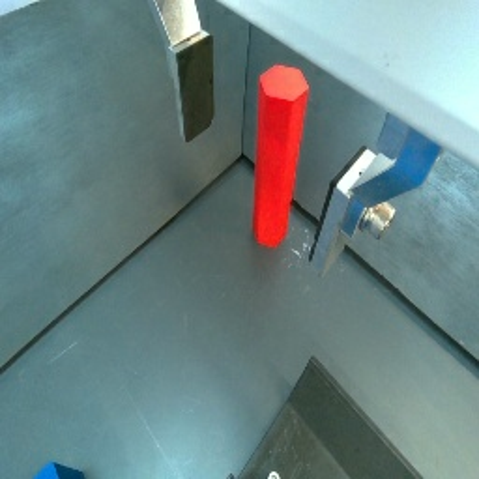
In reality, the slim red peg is 3.9 centimetres wide.
